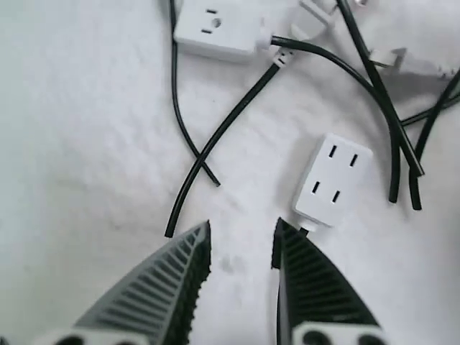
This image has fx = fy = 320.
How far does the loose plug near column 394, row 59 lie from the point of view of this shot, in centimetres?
Roughly 18.1 centimetres
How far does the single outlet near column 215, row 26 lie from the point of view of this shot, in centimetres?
Roughly 19.0 centimetres
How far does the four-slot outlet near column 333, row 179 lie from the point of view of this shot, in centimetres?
Roughly 18.9 centimetres
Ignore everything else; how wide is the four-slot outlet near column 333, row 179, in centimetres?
Roughly 3.1 centimetres
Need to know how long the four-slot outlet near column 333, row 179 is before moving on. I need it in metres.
Roughly 0.051 metres
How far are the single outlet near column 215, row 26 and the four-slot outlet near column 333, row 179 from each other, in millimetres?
Roughly 112 millimetres
